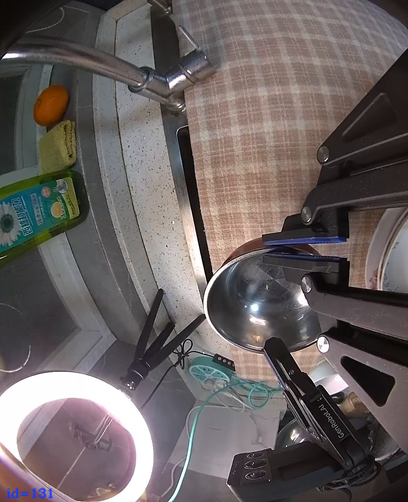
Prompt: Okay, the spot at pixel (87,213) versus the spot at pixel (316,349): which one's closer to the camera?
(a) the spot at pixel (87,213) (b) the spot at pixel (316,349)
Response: a

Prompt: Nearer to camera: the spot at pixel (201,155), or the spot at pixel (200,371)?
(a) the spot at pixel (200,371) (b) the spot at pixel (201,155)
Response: b

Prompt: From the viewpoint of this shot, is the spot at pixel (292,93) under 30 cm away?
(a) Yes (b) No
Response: a

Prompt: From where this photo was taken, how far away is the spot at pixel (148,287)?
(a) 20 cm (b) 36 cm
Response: b

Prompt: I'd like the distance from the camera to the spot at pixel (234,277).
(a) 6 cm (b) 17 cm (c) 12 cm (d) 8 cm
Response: b

